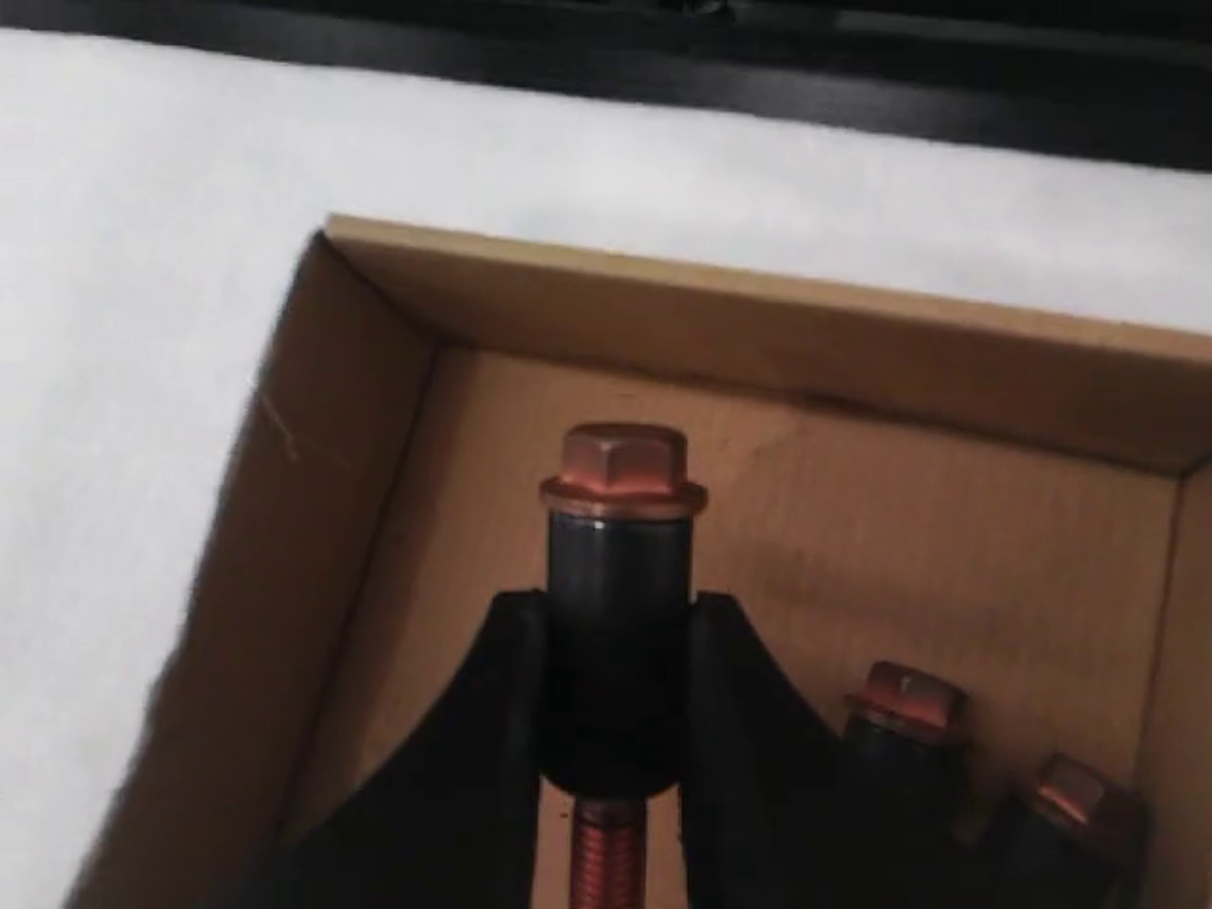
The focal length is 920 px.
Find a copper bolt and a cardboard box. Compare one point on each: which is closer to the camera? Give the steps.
Copper bolt: at (620, 468), depth ≈ 10.0 cm
Cardboard box: at (961, 491), depth ≈ 17.3 cm
Depths: 10.0 < 17.3
Closer to the camera: copper bolt
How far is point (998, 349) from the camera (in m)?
0.141
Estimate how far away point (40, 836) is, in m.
0.198
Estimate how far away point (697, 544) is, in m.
0.182
